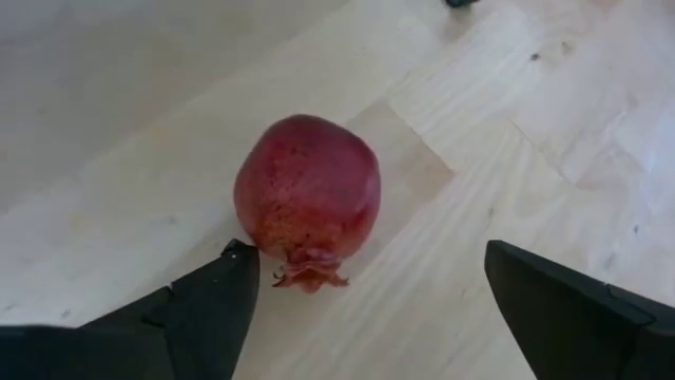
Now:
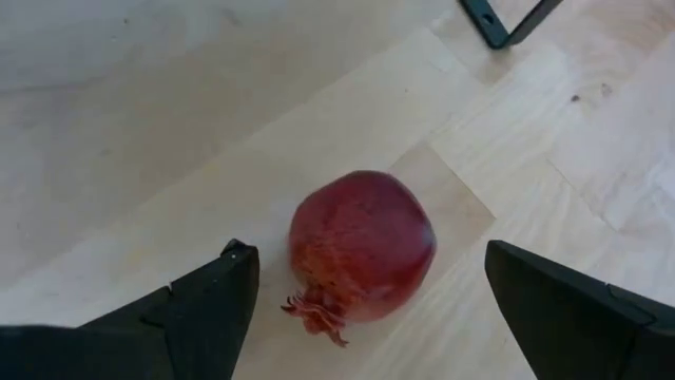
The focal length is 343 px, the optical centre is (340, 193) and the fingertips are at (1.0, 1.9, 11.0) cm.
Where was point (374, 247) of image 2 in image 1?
[319, 193]
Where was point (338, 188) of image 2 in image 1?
[276, 135]
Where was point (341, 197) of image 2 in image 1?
[282, 147]
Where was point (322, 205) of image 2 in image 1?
[264, 158]
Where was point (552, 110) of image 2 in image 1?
[512, 68]
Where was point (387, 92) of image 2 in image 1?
[344, 50]
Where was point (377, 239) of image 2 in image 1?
[322, 185]
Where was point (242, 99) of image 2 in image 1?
[187, 59]
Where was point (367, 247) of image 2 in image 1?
[317, 193]
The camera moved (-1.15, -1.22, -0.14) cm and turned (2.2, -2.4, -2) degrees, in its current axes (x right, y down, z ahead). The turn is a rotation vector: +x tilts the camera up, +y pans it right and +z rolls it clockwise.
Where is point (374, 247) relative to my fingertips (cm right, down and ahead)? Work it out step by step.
Same point in image 1: (319, 193)
Lens distortion: small
Corrected for the turn = (319, 193) rotated by (-2.2, 2.4, 2) degrees = (333, 206)
Parallax in x = 333 - 374 = -41 px
Pixels from centre = 333 - 340 = -7 px
Depth = (focal length × move right - pixels from centre × move ahead) / parallax = (343 × (-1.15) - (-7) × (-0.14)) / (-41) = (-394.45 - 0.98) / (-41) = -395.43 / (-41) = 9.6 cm
Right of the camera = (x - centre x) × depth / focal length = (374 - 340) × 9.6 / 343 = 1.0 cm
Down from the camera = (y - centre y) × depth / focal length = (247 - 193) × 9.6 / 343 = 1.5 cm
From the fingertips = (right, down, depth) - fingertips = (1.0, 1.5, 9.6) - (1.0, 1.9, 11.0) = (0.0, -0.4, -1.4) cm
Between the fingers? yes
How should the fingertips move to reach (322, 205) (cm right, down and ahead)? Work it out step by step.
Same point in image 1: (264, 158)
Lens distortion: small
Corrected for the turn = (264, 158) rotated by (-2.2, 2.4, 2) degrees = (280, 169)
Parallax in x = 280 - 322 = -42 px
Pixels from centre = 280 - 340 = -60 px
Depth = (focal length × move right - pixels from centre × move ahead) / parallax = (343 × (-1.15) - (-60) × (-0.14)) / (-42) = (-394.45 - 8.4) / (-42) = -402.85 / (-42) = 9.6 cm
Right of the camera = (x - centre x) × depth / focal length = (322 - 340) × 9.6 / 343 = -0.5 cm
Down from the camera = (y - centre y) × depth / focal length = (205 - 193) × 9.6 / 343 = 0.3 cm
From the fingertips = (right, down, depth) - fingertips = (-0.5, 0.3, 9.6) - (1.0, 1.9, 11.0) = (-1.5, -1.6, -1.4) cm
Between the fingers? no
